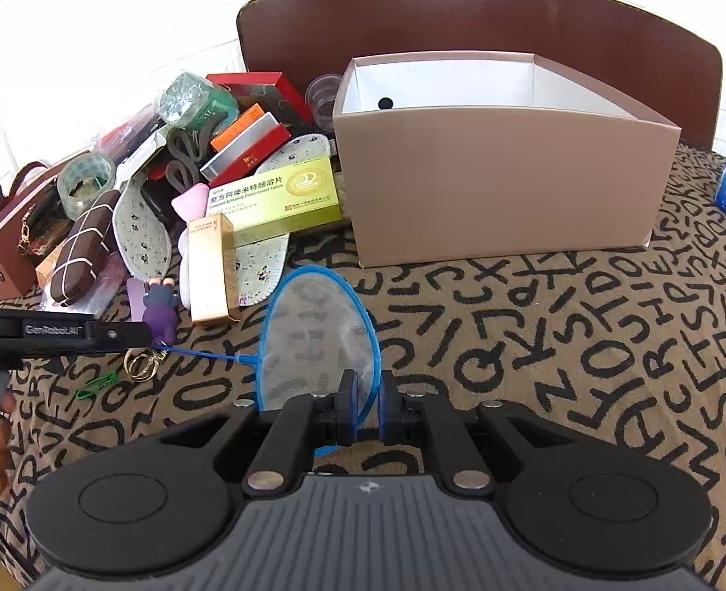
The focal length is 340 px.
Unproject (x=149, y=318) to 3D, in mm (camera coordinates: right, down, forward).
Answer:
(-170, 18, 242)

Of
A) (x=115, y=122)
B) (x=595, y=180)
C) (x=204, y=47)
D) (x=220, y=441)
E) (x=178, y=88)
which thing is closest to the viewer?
(x=220, y=441)

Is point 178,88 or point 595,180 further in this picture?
point 178,88

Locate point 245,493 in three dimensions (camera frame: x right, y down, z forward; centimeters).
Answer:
(-2.1, 3.5, 5.2)

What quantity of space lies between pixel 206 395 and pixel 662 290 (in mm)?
350

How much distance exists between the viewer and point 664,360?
6.51 inches

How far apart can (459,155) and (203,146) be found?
282 mm

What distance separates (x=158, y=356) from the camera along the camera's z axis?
23.7 centimetres

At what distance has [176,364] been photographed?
0.228 m

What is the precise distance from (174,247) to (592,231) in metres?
0.409

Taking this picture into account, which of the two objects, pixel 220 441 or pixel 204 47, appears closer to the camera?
pixel 220 441

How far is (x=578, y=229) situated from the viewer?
0.236 m

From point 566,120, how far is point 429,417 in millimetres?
203

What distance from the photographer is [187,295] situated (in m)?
0.253

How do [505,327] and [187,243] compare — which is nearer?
[505,327]

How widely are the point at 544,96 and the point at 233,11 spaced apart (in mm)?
469

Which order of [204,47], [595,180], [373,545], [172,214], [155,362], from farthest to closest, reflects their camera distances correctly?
[204,47] > [172,214] > [155,362] > [595,180] > [373,545]

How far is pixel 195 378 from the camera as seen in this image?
216 mm

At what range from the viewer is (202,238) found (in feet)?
0.811

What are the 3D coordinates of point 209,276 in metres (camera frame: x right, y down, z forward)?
(-0.113, -0.014, 0.241)

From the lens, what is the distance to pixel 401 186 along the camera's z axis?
22.0 centimetres

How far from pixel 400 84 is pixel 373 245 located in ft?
1.023

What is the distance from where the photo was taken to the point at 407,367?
20.1 centimetres
